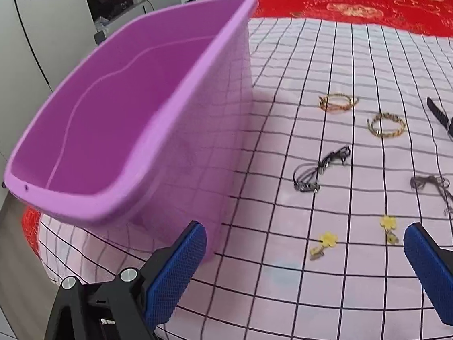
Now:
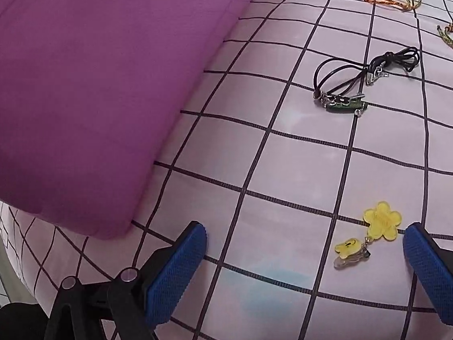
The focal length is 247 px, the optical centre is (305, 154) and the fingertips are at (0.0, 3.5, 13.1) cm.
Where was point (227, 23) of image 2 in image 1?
[240, 138]
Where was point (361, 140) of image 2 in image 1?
[317, 205]
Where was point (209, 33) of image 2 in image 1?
[232, 146]
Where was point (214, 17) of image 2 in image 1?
[232, 133]
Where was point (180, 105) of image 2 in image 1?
[227, 193]
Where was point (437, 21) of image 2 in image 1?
[367, 114]
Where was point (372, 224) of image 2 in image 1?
[323, 241]
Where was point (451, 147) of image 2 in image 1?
[364, 201]
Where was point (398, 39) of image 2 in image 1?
[339, 138]
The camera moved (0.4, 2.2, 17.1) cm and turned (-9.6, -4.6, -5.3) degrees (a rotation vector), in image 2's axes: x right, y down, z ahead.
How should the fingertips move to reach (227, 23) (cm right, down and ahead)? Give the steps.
Match in image 1: (240, 138)
Lens distortion: too large to triangulate
Depth by eye ≈ 18.1 cm
Right of the camera ≈ -6.7 cm
Down from the camera ≈ -11.1 cm
From the fingertips = (right, down, depth) - fingertips = (-6.7, -11.1, 18.1) - (0.0, 3.5, 13.1) = (-6.7, -14.6, 5.0) cm
Between the fingers? no
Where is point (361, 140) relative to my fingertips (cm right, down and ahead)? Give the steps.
Match in image 1: (317, 205)
Lens distortion: small
Corrected for the turn = (317, 205) rotated by (9.6, 4.6, 5.3) degrees = (334, 165)
Shift in x = 334 - 361 = -27 px
Pixels from centre = 334 - 305 = 29 px
Depth = (focal length * move right - pixels from centre * move ahead) / shift = (247 * 0.4 - 29 * 17.1) / (-27) = (98.8 - 495.9) / (-27) = -397.1 / (-27) = 14.7 cm
Right of the camera = (x - centre x) * depth / focal length = (361 - 305) * 14.7 / 247 = 3.3 cm
Down from the camera = (y - centre y) * depth / focal length = (140 - 154) * 14.7 / 247 = -0.8 cm
From the fingertips = (right, down, depth) - fingertips = (3.3, -0.8, 14.7) - (0.0, 3.5, 13.1) = (3.3, -4.3, 1.6) cm
Between the fingers? no
